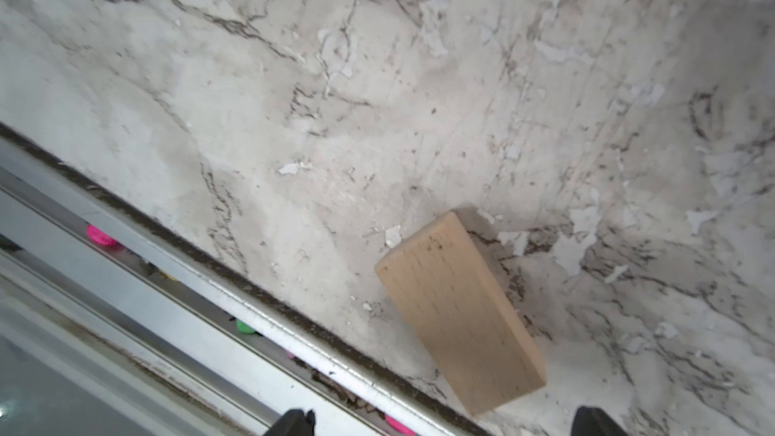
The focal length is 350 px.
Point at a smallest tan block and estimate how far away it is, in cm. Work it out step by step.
Pixel: (443, 290)
Edge pixels: (411, 236), (513, 399)
Apparent span = sqrt((513 - 411)^2 + (399 - 236)^2) = 192 px
Actual span: about 5.8 cm
Depth = focal length * actual span / apparent span = 350 * 5.8 / 192 = 10.6 cm
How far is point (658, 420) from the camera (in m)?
0.118
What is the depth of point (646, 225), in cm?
10.3
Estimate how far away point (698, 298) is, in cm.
10.6
